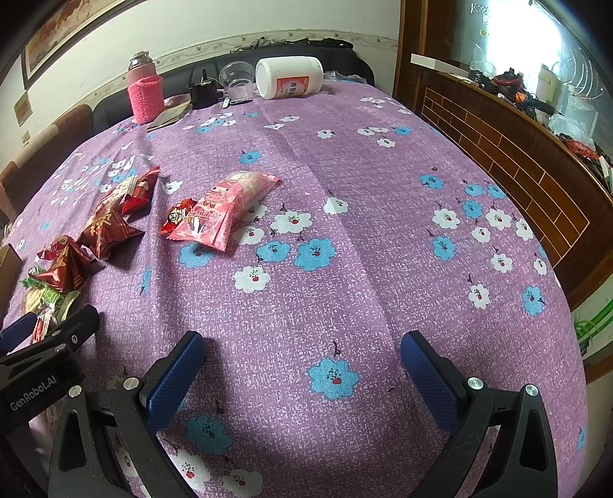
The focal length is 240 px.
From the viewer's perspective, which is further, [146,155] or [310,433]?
[146,155]

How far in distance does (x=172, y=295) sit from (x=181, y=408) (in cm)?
6.8

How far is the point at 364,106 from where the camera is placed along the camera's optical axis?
31.6cm

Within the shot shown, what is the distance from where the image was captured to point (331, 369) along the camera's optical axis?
105 millimetres

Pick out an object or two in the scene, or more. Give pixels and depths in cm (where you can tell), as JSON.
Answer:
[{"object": "clear cup", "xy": [238, 79]}, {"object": "wooden counter", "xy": [517, 153]}, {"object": "pink packet", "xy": [226, 207], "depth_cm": 14.6}]

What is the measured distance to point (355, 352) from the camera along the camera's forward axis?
0.110 m

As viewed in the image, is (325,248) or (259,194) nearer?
(325,248)

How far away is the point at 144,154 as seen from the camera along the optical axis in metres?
0.240

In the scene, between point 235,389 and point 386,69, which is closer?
point 235,389

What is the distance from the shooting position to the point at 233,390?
0.099 meters

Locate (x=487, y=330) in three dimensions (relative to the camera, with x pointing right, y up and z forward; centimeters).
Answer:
(11.4, -4.1, 10.9)

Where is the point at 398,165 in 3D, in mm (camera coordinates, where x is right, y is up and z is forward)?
(95, 99, 206)

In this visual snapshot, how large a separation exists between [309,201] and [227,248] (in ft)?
0.233

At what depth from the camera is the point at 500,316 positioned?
0.370 feet

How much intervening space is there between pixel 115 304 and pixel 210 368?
9.1 centimetres

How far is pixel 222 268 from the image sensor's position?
142 mm

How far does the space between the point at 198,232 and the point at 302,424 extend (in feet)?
0.411

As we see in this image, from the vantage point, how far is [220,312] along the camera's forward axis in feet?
0.407
